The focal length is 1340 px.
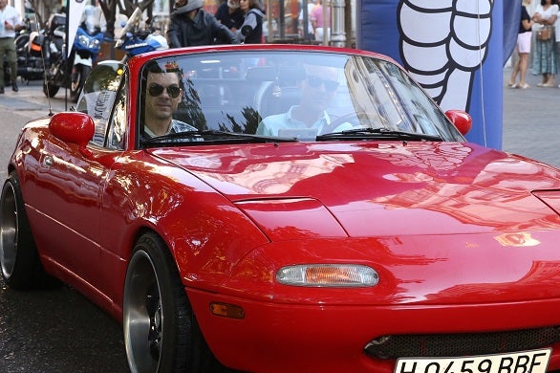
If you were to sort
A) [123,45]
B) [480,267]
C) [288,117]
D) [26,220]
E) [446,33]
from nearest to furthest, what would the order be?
[480,267] < [288,117] < [26,220] < [446,33] < [123,45]

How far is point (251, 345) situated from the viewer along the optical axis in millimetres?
4072

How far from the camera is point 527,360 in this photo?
13.6 feet

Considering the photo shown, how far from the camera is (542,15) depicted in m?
23.1

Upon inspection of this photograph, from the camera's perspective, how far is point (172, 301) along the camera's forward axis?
4245 mm

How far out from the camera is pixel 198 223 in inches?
167

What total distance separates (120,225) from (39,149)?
1562 millimetres

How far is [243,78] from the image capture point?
5349mm

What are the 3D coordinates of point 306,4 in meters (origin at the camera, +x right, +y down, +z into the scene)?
(0.86, -6.00, 44.02)

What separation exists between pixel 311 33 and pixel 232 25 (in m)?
29.5

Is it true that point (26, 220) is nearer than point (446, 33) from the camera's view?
Yes

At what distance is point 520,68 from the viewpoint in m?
23.2

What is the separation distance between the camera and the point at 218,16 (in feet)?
47.4

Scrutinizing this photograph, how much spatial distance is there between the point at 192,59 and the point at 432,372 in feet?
6.47

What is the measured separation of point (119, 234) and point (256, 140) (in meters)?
0.71

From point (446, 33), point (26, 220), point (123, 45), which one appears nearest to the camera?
point (26, 220)

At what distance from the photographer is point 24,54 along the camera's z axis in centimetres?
2752

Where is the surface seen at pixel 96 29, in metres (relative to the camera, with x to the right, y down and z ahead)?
(-2.99, -2.56, 21.84)

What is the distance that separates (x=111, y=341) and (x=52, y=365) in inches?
15.5

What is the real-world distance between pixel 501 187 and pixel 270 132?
1042 mm

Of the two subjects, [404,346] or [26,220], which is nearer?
[404,346]

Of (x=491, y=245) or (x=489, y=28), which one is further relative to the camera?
(x=489, y=28)

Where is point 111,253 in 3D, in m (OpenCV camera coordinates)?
(-0.61, 0.24, 4.89)
